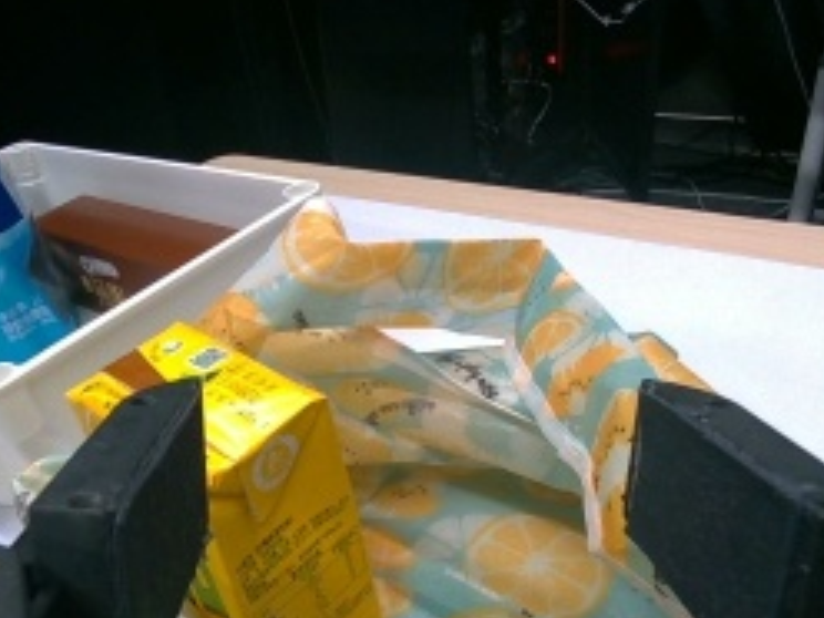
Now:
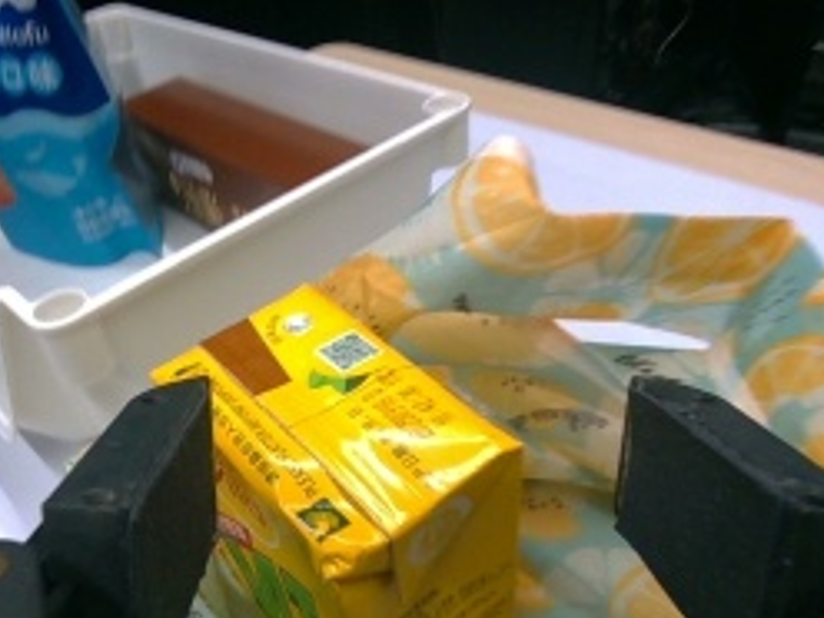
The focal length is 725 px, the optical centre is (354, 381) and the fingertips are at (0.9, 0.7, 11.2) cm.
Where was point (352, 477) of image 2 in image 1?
[212, 434]
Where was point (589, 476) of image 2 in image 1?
[437, 456]
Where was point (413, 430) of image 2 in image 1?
[251, 397]
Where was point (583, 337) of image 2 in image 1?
[411, 345]
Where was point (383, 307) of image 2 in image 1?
[242, 328]
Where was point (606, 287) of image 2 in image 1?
[411, 299]
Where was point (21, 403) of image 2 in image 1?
out of view
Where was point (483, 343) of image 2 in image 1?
[332, 357]
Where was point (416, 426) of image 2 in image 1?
[253, 395]
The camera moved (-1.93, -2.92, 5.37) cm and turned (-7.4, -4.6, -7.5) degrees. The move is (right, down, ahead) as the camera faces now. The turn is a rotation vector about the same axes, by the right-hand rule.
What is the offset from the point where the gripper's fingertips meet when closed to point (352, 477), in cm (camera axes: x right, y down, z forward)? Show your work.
Match in image 1: (212, 434)
Lens distortion: small
With the camera's turn undone = (212, 434) rotated by (7.4, 4.6, 7.5) degrees = (272, 325)
Disparity in y = 325 − 477 = -152 px
Pixels from centre = 325 − 381 = -56 px
Depth = (focal length × move down − pixels from centre × move ahead) / disparity = (725 × (-2.92) − (-56) × 5.37) / (-152) = (-2117 − (-300.72)) / (-152) = -1816.28 / (-152) = 11.9 cm
Right of the camera = (x − centre x) × depth / focal length = (352 − 354) × 11.9 / 725 = 0.0 cm
Down from the camera = (y − centre y) × depth / focal length = (477 − 381) × 11.9 / 725 = 1.6 cm
From the fingertips = (right, down, depth) − fingertips = (0.0, 1.6, 11.9) − (0.9, 0.7, 11.2) = (-0.9, 0.9, 0.7) cm
Would closing now pinch that exact spot? maybe
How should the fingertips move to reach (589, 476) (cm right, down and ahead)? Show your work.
Match in image 1: (437, 456)
Lens distortion: small
With the camera's turn undone = (437, 456) rotated by (7.4, 4.6, 7.5) degrees = (491, 377)
Disparity in y = 377 − 476 = -99 px
Pixels from centre = 377 − 381 = -4 px
Depth = (focal length × move down − pixels from centre × move ahead) / disparity = (725 × (-2.92) − (-4) × 5.37) / (-99) = (-2117 − (-21.48)) / (-99) = -2095.52 / (-99) = 21.2 cm
Right of the camera = (x − centre x) × depth / focal length = (589 − 354) × 21.2 / 725 = 6.9 cm
Down from the camera = (y − centre y) × depth / focal length = (476 − 381) × 21.2 / 725 = 2.8 cm
From the fingertips = (right, down, depth) − fingertips = (6.9, 2.8, 21.2) − (0.9, 0.7, 11.2) = (6.0, 2.1, 10.0) cm
Would closing now pinch that exact spot? no
